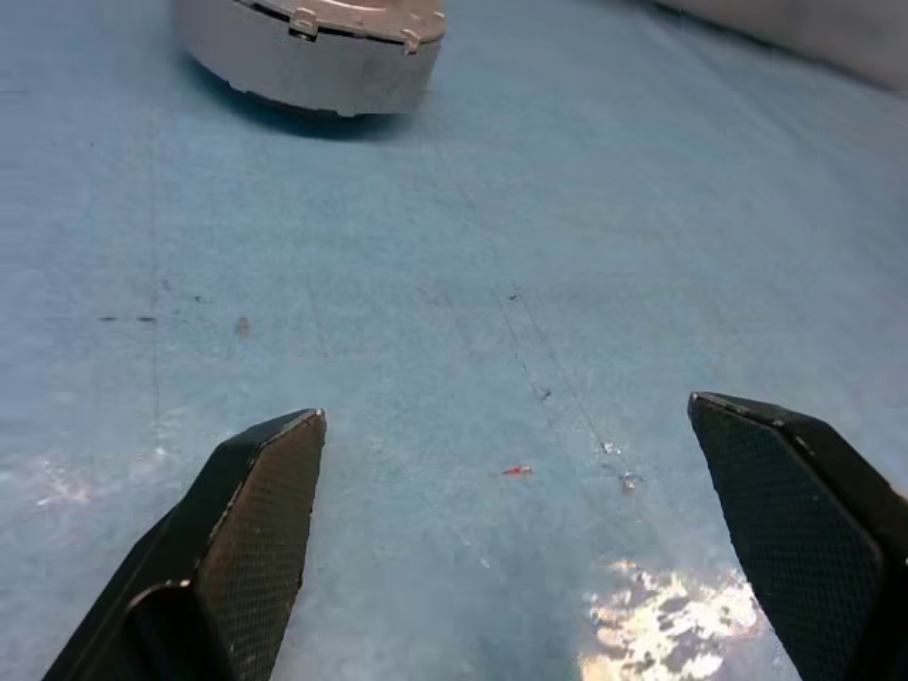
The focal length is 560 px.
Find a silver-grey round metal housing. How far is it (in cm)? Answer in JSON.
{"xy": [351, 57], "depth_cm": 18.5}
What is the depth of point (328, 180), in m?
0.193
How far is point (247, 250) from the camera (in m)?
0.163
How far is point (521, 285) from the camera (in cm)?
18.8
